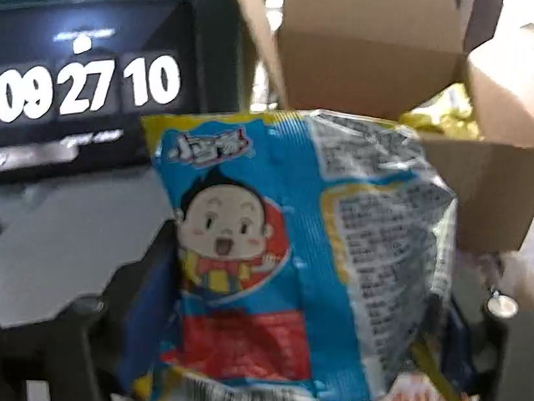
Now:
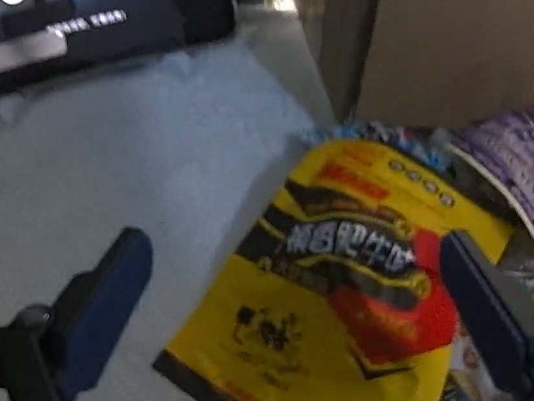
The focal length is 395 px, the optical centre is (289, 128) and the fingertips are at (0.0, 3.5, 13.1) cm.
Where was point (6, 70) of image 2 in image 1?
[29, 166]
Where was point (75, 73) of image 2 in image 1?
[82, 174]
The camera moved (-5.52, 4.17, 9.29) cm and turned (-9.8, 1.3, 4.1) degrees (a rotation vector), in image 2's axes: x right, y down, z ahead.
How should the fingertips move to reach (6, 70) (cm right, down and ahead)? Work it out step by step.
In image 1: (29, 166)
Lens distortion: too large to triangulate
Estimated depth ≈ 23.0 cm
Right of the camera ≈ -20.5 cm
Down from the camera ≈ -4.3 cm
From the fingertips = (right, down, depth) − fingertips = (-20.5, -4.3, 23.0) − (0.0, 3.5, 13.1) = (-20.5, -7.8, 9.9) cm
Would the fingertips close on that exact spot? no
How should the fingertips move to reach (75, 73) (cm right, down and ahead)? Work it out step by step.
In image 1: (82, 174)
Lens distortion: too large to triangulate
Estimated depth ≈ 26.4 cm
Right of the camera ≈ -16.1 cm
Down from the camera ≈ -4.2 cm
From the fingertips = (right, down, depth) − fingertips = (-16.1, -4.2, 26.4) − (0.0, 3.5, 13.1) = (-16.1, -7.7, 13.3) cm
Would the fingertips close on that exact spot? no
